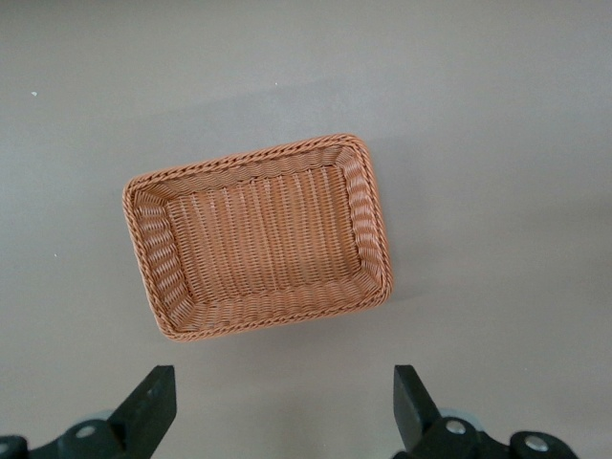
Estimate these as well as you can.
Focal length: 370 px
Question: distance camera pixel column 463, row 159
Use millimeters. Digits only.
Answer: 546

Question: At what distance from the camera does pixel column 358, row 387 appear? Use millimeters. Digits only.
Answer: 598

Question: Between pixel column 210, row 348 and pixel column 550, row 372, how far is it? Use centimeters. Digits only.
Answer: 55

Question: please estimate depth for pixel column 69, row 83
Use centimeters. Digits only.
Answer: 54

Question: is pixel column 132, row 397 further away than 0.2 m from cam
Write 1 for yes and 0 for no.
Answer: 0

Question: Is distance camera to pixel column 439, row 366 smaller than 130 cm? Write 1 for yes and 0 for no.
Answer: 1

